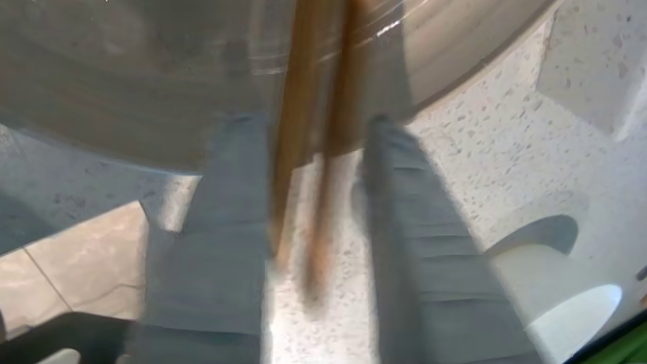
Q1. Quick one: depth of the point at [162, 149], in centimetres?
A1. That's 13.0 centimetres.

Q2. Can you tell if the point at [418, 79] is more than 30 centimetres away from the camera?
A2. no

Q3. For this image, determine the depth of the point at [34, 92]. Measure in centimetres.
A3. About 10.8 centimetres from the camera.

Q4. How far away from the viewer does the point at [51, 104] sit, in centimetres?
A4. It's 11.1 centimetres away.

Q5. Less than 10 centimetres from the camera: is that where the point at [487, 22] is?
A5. no

